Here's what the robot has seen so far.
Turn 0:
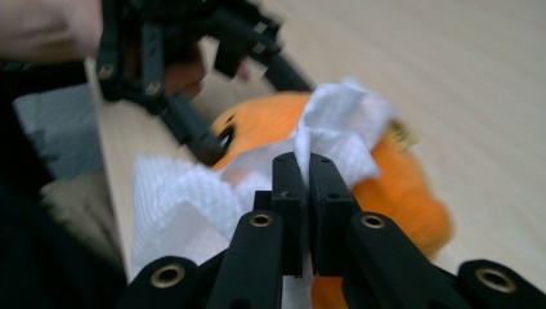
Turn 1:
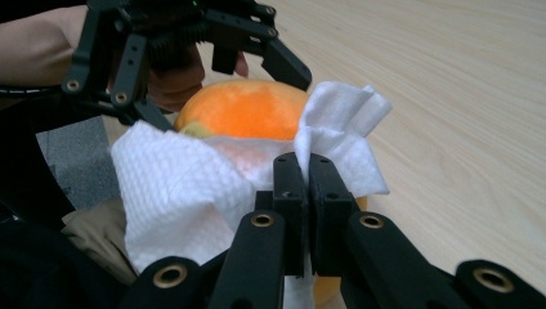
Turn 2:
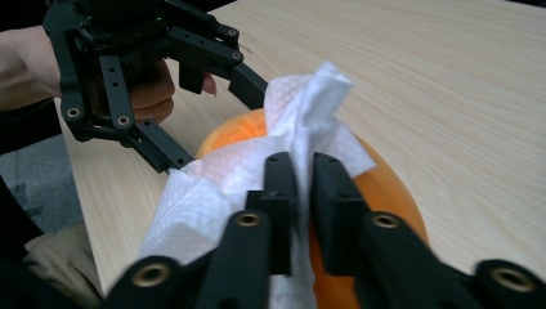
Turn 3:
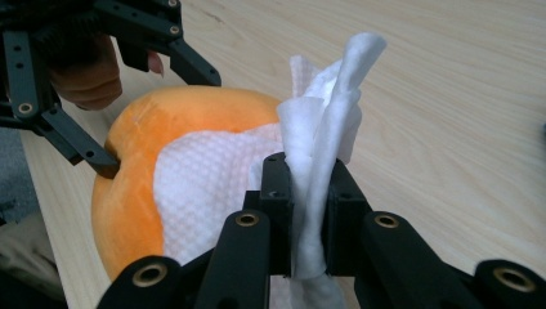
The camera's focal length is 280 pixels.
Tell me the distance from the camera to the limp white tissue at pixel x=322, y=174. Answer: Looks like 8.5 centimeters.
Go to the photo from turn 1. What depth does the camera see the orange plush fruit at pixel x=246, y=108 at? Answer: 13.9 centimeters.
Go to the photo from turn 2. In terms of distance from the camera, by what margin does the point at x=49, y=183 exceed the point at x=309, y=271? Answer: My estimate is 111.8 centimeters.
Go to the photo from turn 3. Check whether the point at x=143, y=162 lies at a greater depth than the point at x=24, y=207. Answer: no
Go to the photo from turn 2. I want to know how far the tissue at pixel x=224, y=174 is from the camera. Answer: I'd estimate 9.5 centimeters.
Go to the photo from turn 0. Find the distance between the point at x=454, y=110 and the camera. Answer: The camera is 25.7 centimeters from the point at x=454, y=110.
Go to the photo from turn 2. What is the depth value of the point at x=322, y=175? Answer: 8.4 centimeters, roughly.
